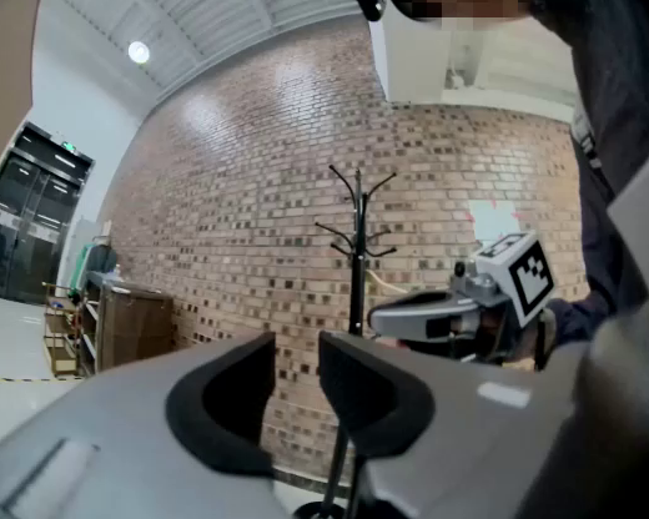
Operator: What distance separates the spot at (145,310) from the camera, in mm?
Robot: 854 mm.
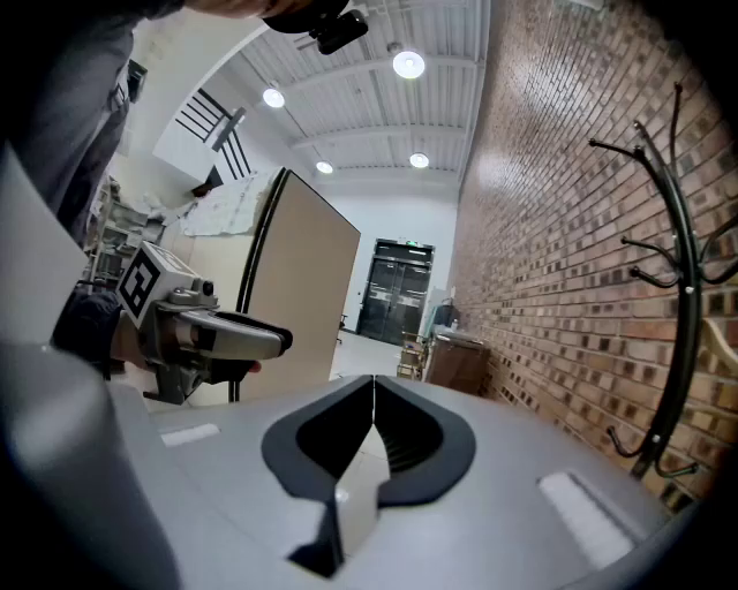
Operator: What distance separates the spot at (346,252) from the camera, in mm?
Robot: 1433 mm.
